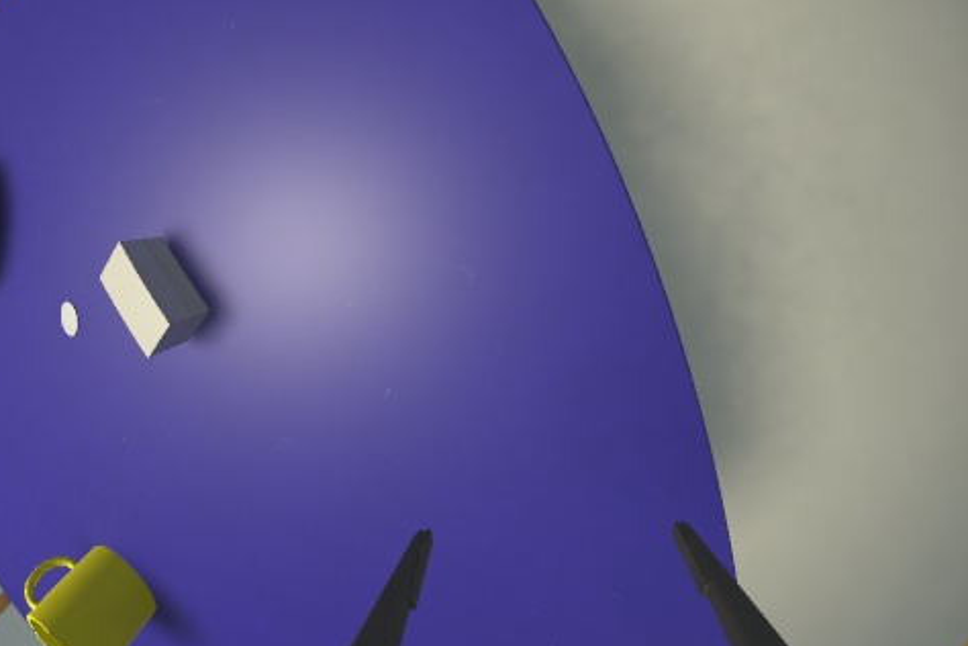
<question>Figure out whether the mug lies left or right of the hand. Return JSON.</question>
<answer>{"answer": "left"}</answer>
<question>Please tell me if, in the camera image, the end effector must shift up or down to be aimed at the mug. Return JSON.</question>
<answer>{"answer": "down"}</answer>
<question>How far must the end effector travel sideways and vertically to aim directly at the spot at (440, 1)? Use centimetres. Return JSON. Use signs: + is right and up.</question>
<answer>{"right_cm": -4.7, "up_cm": 19.9}</answer>
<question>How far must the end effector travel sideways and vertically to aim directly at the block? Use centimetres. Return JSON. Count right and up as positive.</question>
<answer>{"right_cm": -18.6, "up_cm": 6.7}</answer>
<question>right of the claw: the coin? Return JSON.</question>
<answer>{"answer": false}</answer>
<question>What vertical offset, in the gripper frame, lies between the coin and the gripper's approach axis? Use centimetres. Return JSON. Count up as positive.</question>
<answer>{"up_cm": 5.6}</answer>
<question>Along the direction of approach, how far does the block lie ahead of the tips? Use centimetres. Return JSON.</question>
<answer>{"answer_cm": 6.1}</answer>
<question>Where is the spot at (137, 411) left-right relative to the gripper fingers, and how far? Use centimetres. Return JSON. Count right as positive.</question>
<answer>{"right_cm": -26.2}</answer>
